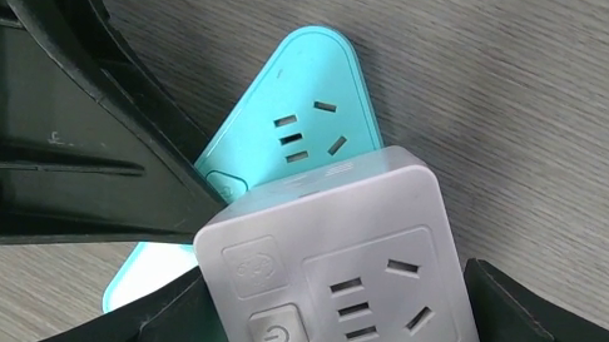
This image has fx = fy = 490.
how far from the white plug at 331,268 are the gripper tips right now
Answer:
That's about 3.7 cm.
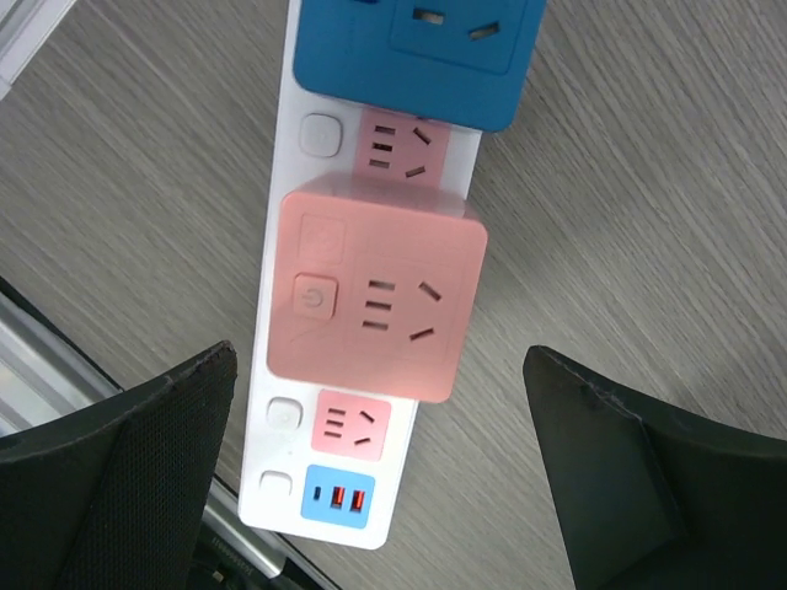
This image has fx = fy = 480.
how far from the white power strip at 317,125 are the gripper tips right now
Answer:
That's about 9.2 cm.
